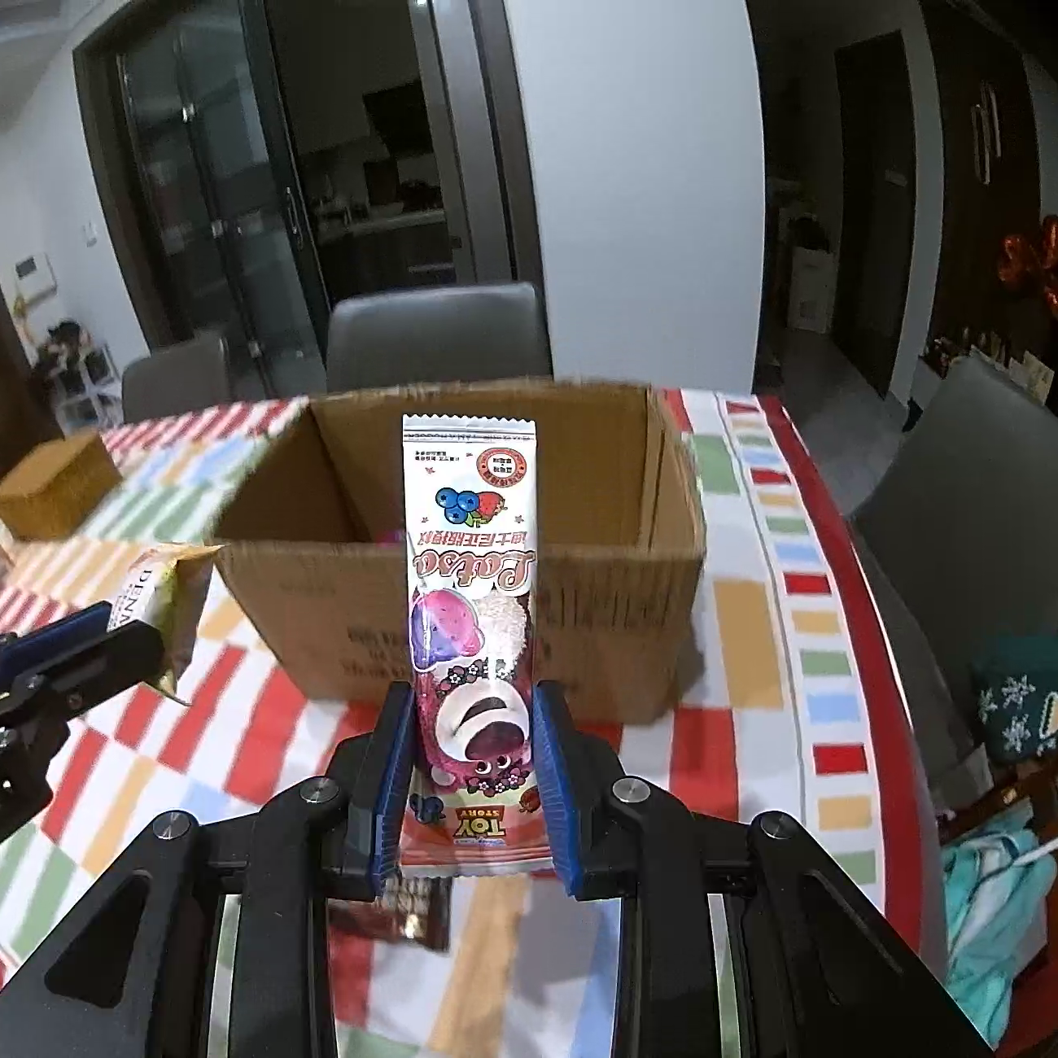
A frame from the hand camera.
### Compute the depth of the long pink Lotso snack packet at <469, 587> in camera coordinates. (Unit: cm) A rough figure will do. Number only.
13

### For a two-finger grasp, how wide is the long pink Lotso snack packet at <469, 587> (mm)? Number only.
31

